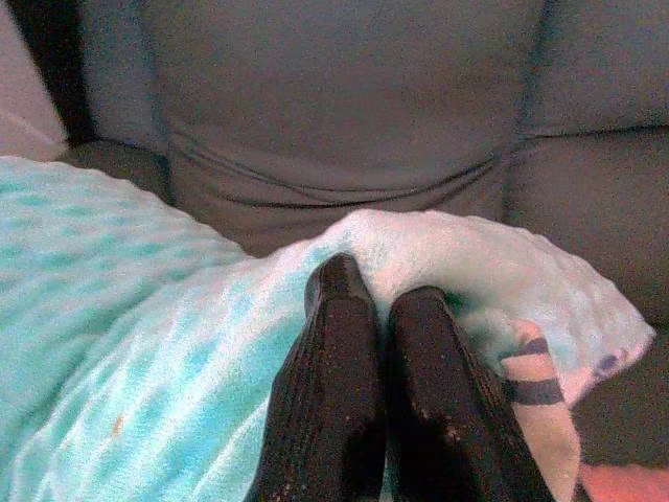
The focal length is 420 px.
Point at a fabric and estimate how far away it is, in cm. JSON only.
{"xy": [303, 107], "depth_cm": 51.6}
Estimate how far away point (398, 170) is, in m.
0.536
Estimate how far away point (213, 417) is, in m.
0.098
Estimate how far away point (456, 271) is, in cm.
9.4
